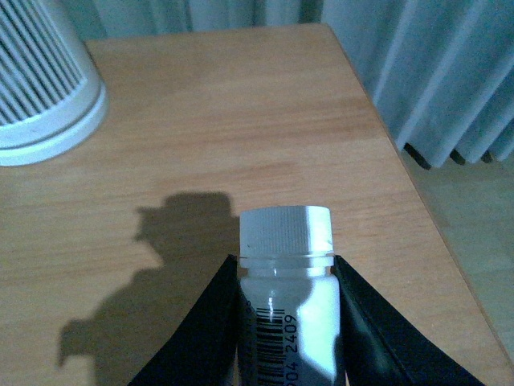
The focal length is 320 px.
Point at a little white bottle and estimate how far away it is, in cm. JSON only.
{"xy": [290, 289], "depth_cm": 7.9}
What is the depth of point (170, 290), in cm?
19.9
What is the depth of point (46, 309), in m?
0.19
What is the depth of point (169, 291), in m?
0.20
